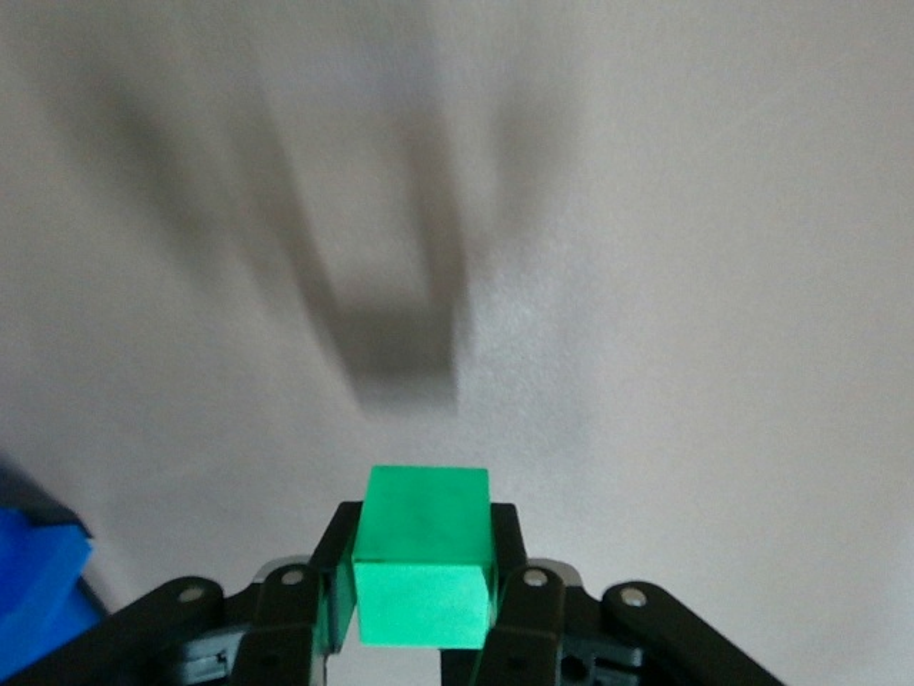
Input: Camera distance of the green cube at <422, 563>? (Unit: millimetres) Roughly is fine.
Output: 131 mm.
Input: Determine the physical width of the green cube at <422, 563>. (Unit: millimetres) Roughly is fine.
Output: 34 mm.
